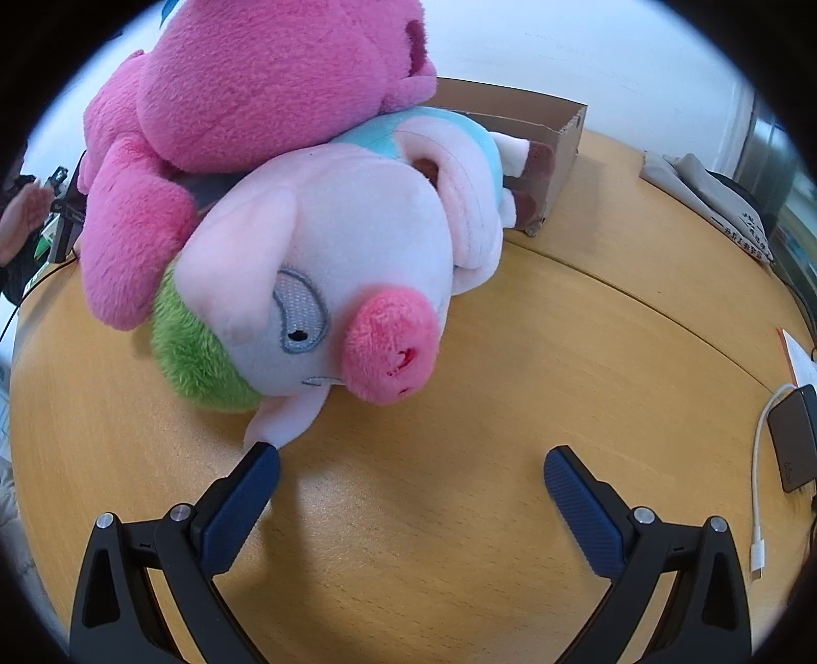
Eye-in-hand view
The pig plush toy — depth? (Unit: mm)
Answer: 69 millimetres.
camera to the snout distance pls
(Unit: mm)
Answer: 67 millimetres.
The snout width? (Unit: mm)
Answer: 23 millimetres.
